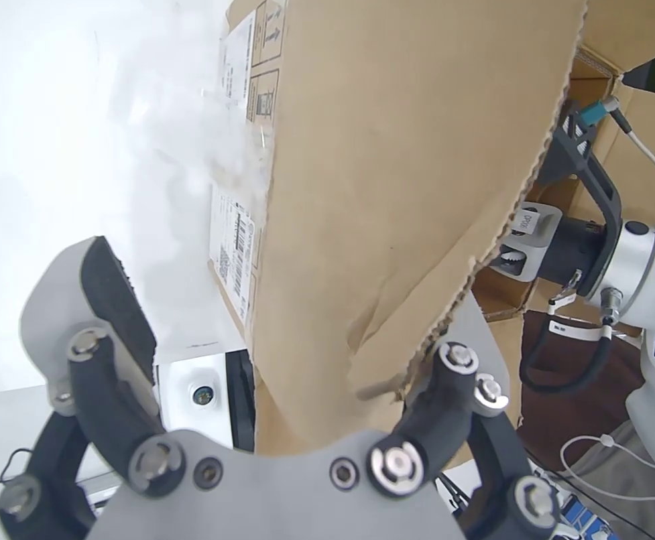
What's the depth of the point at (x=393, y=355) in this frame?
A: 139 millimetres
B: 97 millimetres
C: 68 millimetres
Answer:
B
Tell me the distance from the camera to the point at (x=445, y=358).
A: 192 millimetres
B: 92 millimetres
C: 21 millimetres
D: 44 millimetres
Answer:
B
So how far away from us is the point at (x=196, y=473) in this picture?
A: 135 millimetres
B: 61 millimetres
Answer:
B
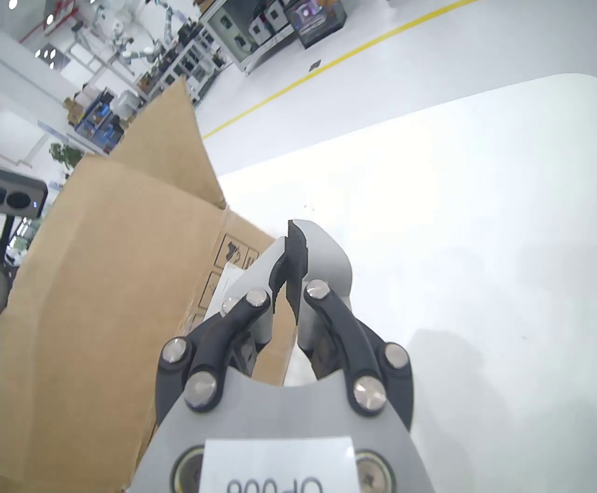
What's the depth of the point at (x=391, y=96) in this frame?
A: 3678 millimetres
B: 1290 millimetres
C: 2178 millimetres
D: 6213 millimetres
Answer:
B
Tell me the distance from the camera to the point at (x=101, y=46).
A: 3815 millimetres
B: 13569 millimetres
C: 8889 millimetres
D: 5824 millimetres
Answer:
A
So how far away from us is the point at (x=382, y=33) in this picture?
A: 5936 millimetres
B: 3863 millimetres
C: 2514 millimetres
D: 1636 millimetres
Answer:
D
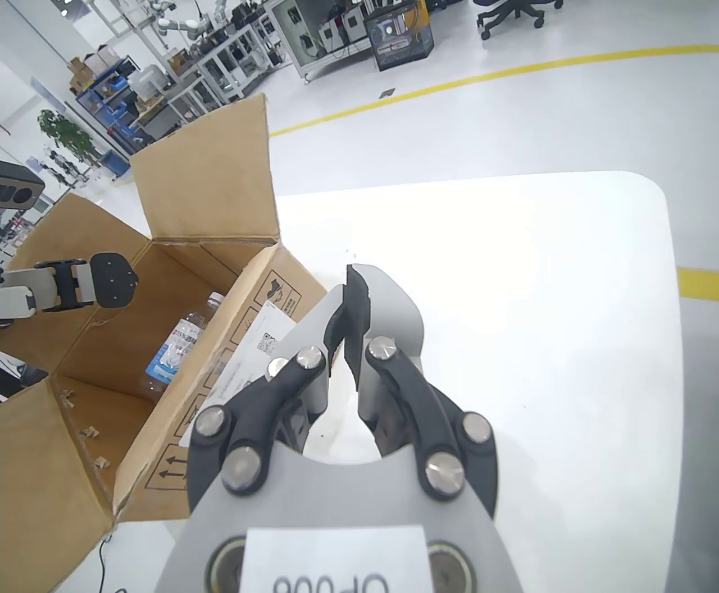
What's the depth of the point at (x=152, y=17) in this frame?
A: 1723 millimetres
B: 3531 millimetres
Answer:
B
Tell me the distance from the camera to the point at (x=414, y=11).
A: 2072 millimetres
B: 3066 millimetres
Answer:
A
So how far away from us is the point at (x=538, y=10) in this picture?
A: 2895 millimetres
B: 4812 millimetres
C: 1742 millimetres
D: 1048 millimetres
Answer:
C
